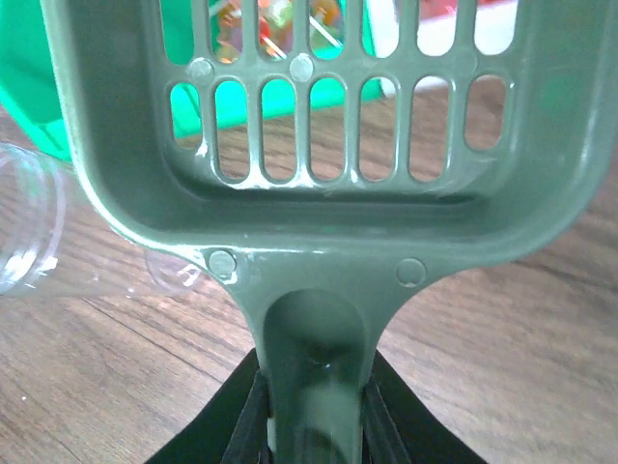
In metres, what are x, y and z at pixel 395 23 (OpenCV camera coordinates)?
(0.039, -0.092, 0.165)

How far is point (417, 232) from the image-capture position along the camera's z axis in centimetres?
6.7

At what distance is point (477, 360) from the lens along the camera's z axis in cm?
18.2

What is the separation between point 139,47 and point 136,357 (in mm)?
234

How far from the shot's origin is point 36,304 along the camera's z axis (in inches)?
11.81

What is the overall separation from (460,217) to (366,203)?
1.9cm

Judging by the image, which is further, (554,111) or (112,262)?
(112,262)

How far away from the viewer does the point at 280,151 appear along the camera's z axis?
23.9 centimetres

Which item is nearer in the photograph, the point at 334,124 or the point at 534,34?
the point at 534,34

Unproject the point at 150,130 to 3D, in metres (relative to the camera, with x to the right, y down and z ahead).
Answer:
(-0.033, -0.021, 0.079)

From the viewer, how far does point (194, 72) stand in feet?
0.25

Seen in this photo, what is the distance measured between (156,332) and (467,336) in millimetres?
194

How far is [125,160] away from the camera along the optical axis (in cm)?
7.3

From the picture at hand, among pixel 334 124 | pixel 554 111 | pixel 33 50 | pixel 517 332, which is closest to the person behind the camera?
pixel 554 111

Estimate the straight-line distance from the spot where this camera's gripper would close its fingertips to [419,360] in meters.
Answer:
0.12

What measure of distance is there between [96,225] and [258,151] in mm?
121

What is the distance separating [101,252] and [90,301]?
130 mm

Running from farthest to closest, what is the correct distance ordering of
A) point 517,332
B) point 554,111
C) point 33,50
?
point 33,50, point 517,332, point 554,111

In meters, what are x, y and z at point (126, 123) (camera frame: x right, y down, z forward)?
(-0.035, -0.021, 0.073)

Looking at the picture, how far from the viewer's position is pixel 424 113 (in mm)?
210

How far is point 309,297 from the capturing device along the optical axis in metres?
0.07

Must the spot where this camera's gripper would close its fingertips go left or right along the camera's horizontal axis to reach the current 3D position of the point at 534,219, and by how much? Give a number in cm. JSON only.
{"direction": "right", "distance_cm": 3.6}

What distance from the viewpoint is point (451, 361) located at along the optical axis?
186mm

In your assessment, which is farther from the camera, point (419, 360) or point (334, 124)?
point (334, 124)

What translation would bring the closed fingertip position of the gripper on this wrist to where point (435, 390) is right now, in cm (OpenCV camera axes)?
(6.2, 4.4, 9.2)

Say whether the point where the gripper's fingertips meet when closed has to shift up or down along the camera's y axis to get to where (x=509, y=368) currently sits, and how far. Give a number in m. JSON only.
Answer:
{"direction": "down", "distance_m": 0.030}

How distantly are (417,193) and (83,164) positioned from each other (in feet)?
0.21
